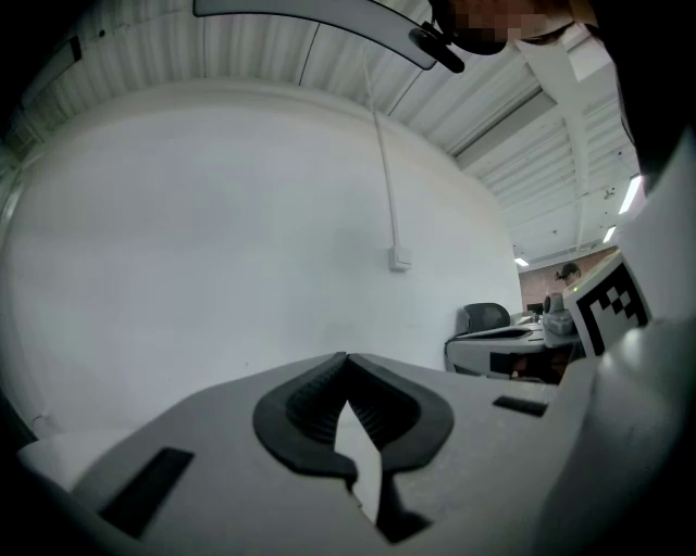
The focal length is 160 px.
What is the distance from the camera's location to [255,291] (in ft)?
1.42

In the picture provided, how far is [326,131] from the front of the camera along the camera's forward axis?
2.272 ft

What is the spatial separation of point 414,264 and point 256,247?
0.63 meters

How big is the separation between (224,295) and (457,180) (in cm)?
183.0

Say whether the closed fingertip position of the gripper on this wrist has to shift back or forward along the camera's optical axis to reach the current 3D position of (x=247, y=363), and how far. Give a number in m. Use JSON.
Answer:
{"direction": "forward", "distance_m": 0.272}

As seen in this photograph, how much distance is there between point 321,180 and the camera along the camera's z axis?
60.4cm

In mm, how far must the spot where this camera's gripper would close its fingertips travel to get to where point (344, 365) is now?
16

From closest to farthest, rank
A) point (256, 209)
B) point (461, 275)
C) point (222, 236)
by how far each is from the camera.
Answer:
1. point (222, 236)
2. point (256, 209)
3. point (461, 275)

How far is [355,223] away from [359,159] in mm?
400

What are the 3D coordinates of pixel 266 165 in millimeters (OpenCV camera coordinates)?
(-313, -424, 525)

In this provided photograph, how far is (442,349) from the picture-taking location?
0.67 metres

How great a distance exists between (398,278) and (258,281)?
51.0cm

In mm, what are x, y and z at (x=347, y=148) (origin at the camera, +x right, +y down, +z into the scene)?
(-4, -649, 714)

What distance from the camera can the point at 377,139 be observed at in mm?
847

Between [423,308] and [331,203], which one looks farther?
[423,308]

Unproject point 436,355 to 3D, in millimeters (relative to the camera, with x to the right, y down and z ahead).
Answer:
(403, 370, 649)

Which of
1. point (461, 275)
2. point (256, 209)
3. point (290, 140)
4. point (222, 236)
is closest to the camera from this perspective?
point (222, 236)

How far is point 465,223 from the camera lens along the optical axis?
1.04 meters

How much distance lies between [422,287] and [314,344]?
1.682 feet

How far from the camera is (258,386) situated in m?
0.06

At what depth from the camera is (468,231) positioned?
3.355 ft

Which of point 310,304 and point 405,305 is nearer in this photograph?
point 310,304

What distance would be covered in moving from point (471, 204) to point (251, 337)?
179.1 cm

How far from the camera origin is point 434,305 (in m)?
0.70

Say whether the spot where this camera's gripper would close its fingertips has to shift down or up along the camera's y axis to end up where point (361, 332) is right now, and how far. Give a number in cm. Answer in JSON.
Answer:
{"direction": "down", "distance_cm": 14.3}

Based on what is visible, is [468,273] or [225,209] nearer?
[225,209]

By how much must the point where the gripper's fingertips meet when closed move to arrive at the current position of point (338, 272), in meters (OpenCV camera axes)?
(-0.040, -0.063, 0.441)
